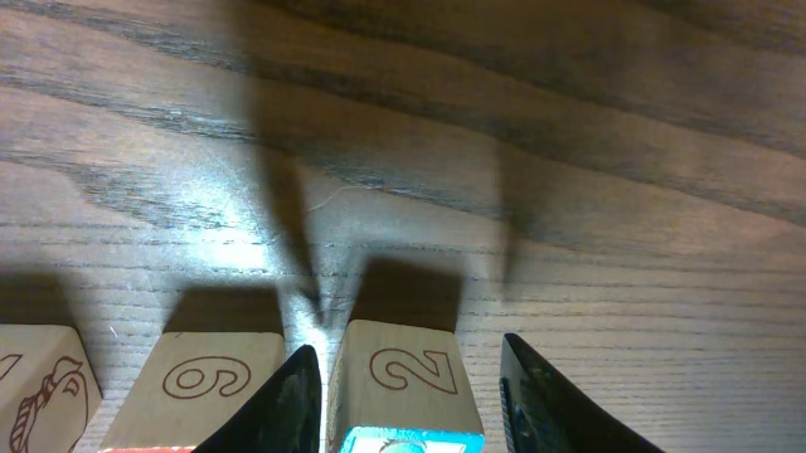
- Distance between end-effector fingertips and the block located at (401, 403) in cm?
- 1.1 centimetres
